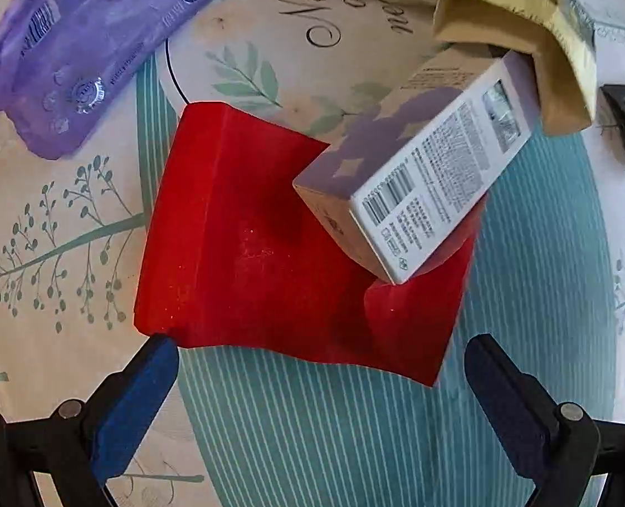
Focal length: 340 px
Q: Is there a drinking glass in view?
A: No, there isn't.
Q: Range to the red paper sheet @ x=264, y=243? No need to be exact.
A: 118 millimeters
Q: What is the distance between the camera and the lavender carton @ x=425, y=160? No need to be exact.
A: 89 millimeters
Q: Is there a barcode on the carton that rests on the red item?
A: Yes, there is.
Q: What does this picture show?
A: A robot gripper is over a patterned tablecloth holding a flat red item, a small carton with a barcode, a purple plastic pack and some other packaging.
